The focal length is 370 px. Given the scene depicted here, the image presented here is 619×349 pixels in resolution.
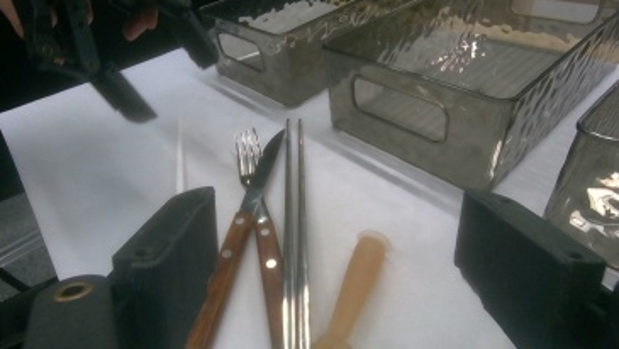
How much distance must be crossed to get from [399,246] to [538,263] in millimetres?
163

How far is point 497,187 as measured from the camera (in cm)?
26.2

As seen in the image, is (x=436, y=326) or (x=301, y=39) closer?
(x=436, y=326)

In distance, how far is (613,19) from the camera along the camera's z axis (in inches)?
10.82

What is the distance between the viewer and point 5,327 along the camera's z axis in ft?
0.947

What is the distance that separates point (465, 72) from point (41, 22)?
36.4cm

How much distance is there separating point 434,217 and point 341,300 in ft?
0.296

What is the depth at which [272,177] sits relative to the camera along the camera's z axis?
29.7cm

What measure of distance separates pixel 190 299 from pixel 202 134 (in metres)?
0.298

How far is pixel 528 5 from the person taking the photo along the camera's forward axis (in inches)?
15.97

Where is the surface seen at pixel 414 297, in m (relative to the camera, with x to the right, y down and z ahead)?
(0.059, 0.069, 0.205)

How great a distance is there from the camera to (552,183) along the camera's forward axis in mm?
259

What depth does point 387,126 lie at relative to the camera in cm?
28.4

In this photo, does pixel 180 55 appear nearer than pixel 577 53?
No

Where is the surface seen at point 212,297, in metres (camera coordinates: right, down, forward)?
(-0.055, 0.069, 0.205)

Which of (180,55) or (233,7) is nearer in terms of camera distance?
(233,7)

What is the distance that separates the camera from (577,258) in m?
0.068

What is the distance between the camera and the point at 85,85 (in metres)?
0.481

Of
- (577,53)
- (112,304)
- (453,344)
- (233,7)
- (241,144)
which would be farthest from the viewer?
(233,7)

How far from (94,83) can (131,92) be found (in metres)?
0.022

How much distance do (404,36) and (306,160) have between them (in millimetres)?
164

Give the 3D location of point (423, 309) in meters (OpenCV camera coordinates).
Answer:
(0.062, 0.073, 0.199)

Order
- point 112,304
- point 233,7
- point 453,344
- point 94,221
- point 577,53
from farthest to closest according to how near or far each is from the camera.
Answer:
point 233,7 → point 94,221 → point 577,53 → point 453,344 → point 112,304
